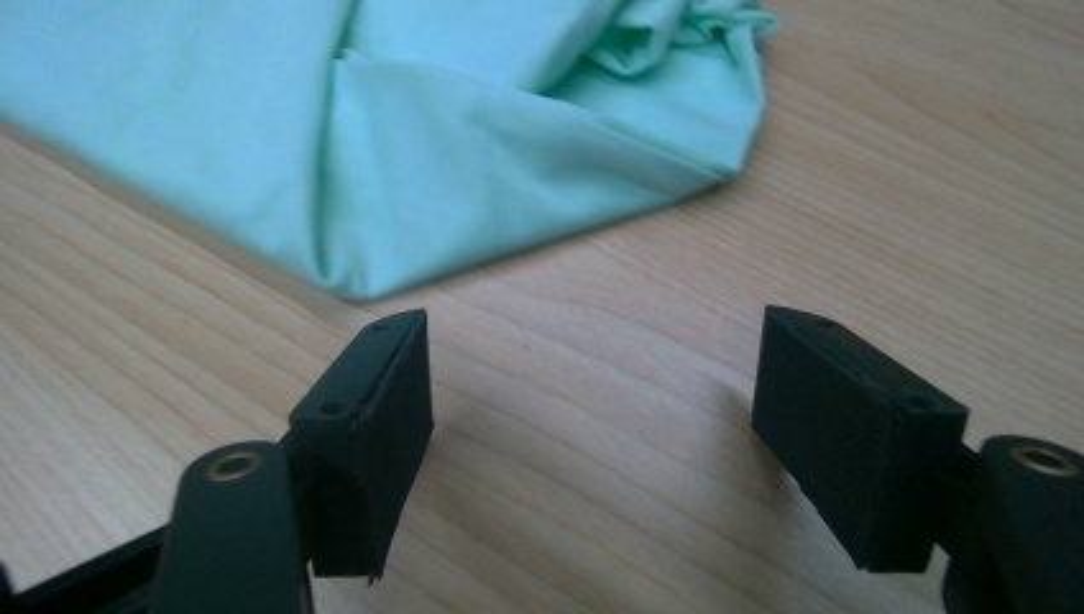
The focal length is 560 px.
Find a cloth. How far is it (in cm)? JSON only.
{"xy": [384, 126], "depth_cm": 14.8}
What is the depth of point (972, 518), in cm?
6.2
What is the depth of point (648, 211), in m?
0.138
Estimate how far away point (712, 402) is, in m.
0.113
